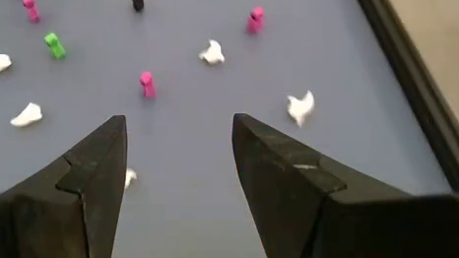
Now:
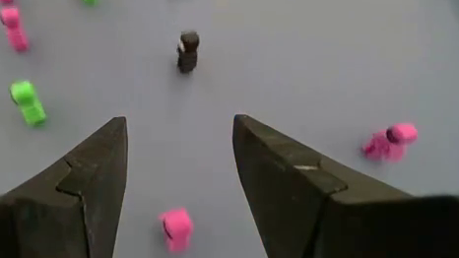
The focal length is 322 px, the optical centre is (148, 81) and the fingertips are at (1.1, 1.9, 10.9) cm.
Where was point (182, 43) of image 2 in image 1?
out of view
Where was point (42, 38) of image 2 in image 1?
[50, 12]
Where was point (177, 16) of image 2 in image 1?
out of view
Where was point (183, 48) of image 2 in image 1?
out of view
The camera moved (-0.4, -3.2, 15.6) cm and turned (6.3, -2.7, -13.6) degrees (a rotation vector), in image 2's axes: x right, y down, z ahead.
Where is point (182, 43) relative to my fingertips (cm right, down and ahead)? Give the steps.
In image 1: out of view, so can't triangulate
Estimated depth: about 20.9 cm
Right of the camera = (x - centre x) * depth / focal length = (182 - 148) * 20.9 / 322 = 2.2 cm
Down from the camera = (y - centre y) * depth / focal length = (43 - 81) * 20.9 / 322 = -2.5 cm
From the fingertips = (right, down, depth) - fingertips = (2.2, -2.5, 20.9) - (1.1, 1.9, 10.9) = (1.1, -4.4, 10.0) cm
Would the fingertips close on that exact spot? no
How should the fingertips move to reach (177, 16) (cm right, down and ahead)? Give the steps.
In image 1: out of view, so can't triangulate
Estimated depth: about 26.3 cm
Right of the camera = (x - centre x) * depth / focal length = (177 - 148) * 26.3 / 322 = 2.4 cm
Down from the camera = (y - centre y) * depth / focal length = (16 - 81) * 26.3 / 322 = -5.3 cm
From the fingertips = (right, down, depth) - fingertips = (2.4, -5.3, 26.3) - (1.1, 1.9, 10.9) = (1.3, -7.2, 15.4) cm
Would the fingertips close on that exact spot? no
